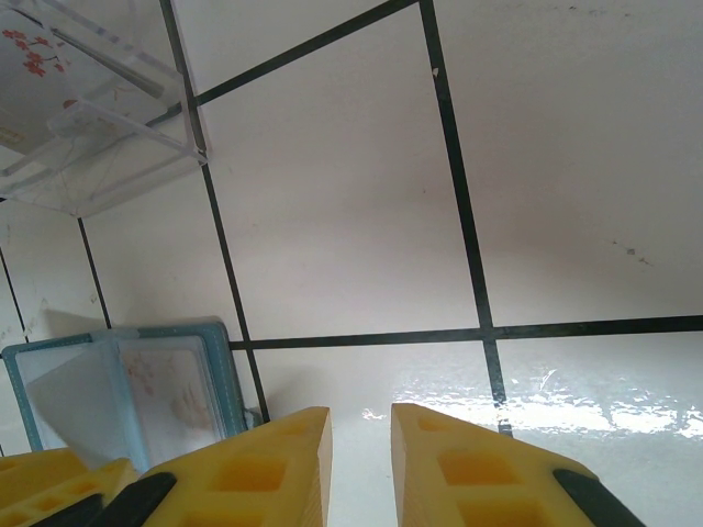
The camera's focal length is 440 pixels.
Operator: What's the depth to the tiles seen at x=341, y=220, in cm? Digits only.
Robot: 14.8
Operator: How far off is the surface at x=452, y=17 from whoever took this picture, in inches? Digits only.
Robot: 4.6
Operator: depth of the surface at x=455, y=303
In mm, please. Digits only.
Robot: 133
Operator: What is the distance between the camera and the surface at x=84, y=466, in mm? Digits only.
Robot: 189
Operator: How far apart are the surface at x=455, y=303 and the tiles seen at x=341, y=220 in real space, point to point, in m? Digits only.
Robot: 0.047
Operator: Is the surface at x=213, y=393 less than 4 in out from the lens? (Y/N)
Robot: N.
